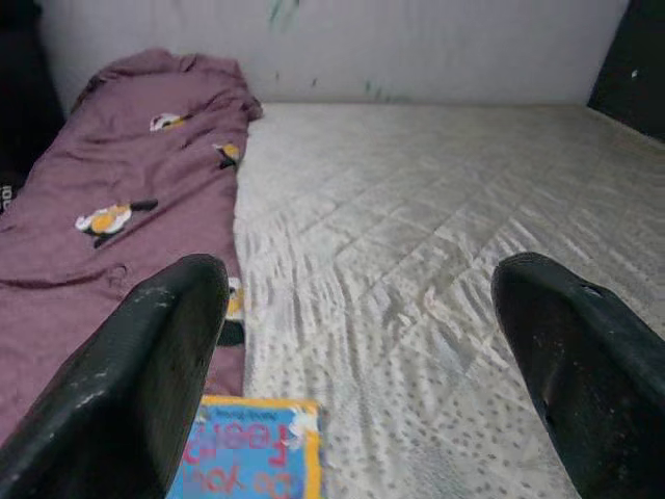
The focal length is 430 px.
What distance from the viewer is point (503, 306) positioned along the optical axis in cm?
9.8

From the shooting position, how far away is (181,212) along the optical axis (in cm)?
77.9

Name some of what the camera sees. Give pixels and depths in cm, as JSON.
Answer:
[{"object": "picture book", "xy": [243, 457], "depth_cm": 42.8}]

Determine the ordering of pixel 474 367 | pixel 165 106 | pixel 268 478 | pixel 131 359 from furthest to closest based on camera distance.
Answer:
pixel 165 106 > pixel 474 367 > pixel 268 478 > pixel 131 359

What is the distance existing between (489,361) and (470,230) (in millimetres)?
326

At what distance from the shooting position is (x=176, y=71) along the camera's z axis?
122.9 centimetres

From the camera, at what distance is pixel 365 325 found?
61.1cm

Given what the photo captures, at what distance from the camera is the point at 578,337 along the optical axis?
0.232 feet

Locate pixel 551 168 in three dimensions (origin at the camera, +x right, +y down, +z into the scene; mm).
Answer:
(563, -211, 1100)

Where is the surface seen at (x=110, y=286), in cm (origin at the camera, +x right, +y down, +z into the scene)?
(-32.5, 5.3, 61.3)

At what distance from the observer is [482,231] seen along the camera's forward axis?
82.9 centimetres

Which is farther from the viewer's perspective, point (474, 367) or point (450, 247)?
point (450, 247)

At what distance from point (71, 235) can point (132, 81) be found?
640mm

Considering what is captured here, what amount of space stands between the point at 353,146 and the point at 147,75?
63.1 centimetres

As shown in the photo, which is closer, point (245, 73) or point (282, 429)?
point (282, 429)

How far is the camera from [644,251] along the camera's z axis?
0.81 metres

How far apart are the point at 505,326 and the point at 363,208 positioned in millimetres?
783

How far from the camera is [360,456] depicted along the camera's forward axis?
45.6 cm
